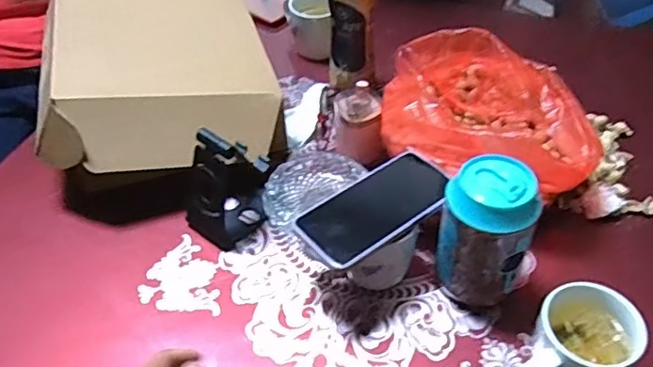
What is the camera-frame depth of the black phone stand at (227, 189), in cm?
63.4
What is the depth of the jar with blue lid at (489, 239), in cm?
55.1
